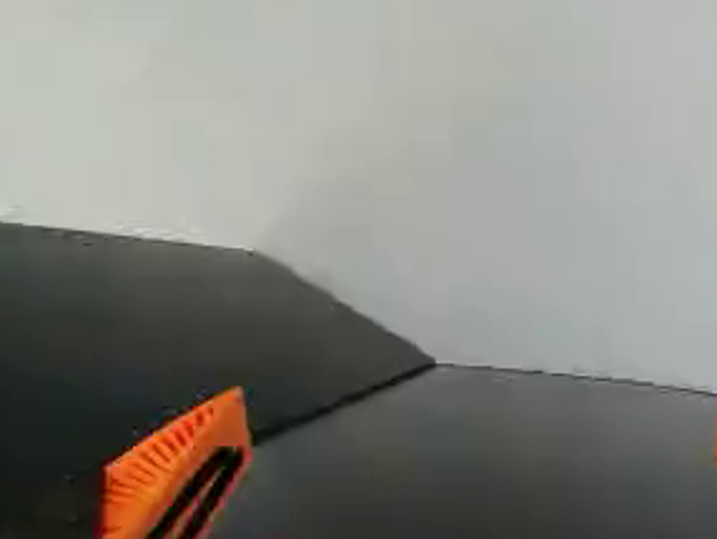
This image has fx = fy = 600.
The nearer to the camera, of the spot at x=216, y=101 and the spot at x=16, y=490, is the spot at x=16, y=490.
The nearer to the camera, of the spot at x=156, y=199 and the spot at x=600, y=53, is the spot at x=600, y=53.
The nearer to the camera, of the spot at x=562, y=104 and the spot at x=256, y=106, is the spot at x=562, y=104.
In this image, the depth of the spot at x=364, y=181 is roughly 105 centimeters.
